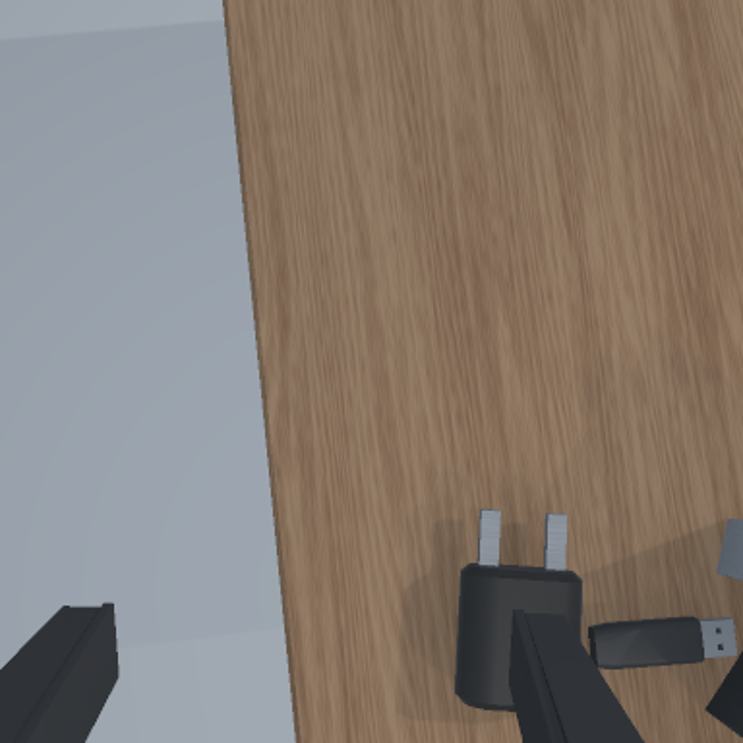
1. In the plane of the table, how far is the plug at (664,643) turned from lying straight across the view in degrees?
4
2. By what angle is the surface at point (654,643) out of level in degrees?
0
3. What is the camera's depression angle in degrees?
82
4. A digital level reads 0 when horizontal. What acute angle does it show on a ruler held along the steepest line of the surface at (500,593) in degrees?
5
